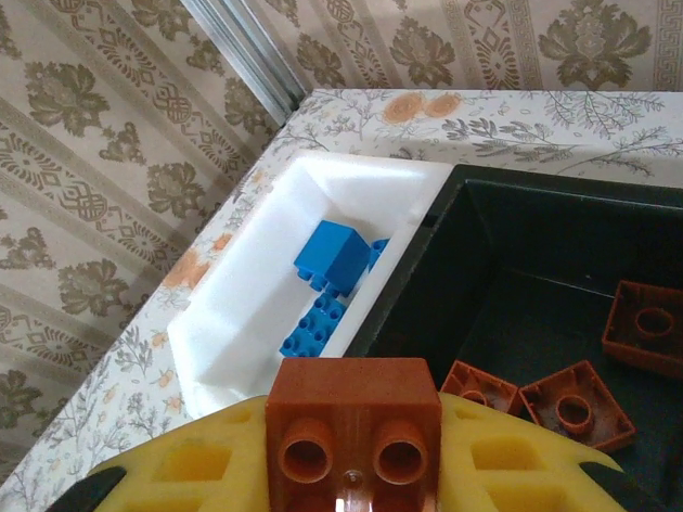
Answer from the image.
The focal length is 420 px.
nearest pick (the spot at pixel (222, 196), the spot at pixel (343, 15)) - The spot at pixel (343, 15).
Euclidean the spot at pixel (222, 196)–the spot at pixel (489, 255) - 39.6 centimeters.
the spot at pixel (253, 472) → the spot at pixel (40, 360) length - 49.1 centimeters.
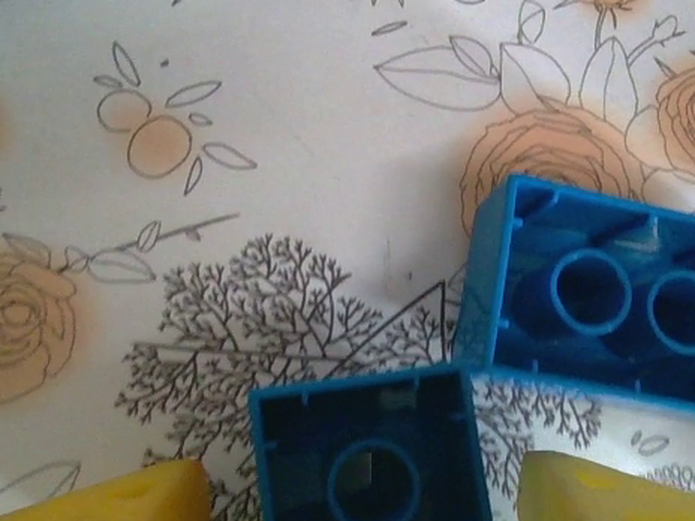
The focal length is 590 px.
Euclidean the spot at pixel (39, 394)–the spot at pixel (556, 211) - 9.3 centimeters.
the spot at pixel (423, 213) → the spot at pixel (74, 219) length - 6.5 centimeters.
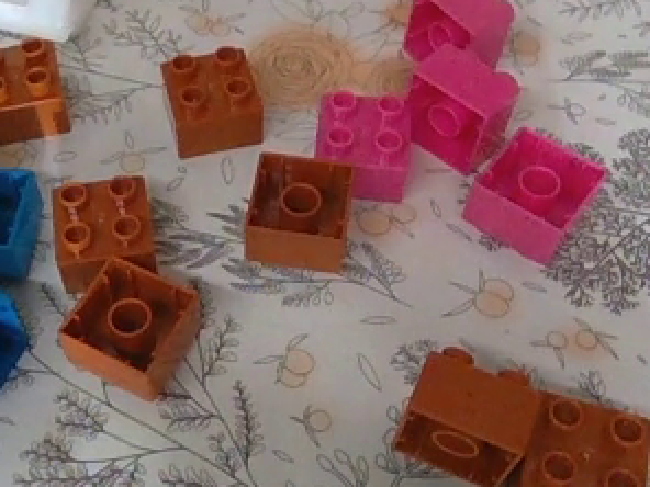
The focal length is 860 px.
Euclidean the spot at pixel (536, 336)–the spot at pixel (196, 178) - 12.7 centimeters.
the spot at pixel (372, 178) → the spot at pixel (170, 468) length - 11.8 centimeters.
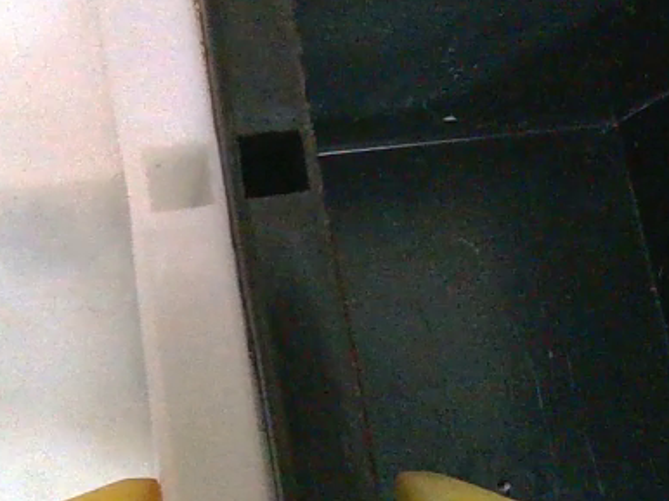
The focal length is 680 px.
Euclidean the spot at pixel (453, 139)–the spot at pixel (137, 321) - 8.3 centimeters.
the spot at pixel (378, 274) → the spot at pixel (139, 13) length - 8.9 centimeters.
